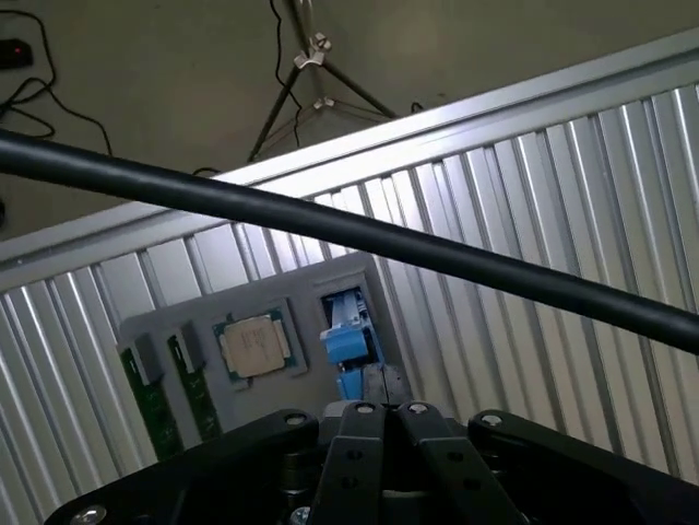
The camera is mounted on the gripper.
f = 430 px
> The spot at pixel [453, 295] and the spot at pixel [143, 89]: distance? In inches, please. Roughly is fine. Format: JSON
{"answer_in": 46}
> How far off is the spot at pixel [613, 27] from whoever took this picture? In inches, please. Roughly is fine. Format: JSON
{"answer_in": 44}
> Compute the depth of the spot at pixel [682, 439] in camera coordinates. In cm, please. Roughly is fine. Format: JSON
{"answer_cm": 34}
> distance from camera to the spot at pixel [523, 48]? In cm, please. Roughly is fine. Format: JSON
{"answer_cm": 114}
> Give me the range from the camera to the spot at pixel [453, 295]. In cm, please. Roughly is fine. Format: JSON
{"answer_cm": 33}
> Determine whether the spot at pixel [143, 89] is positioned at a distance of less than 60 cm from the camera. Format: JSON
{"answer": false}
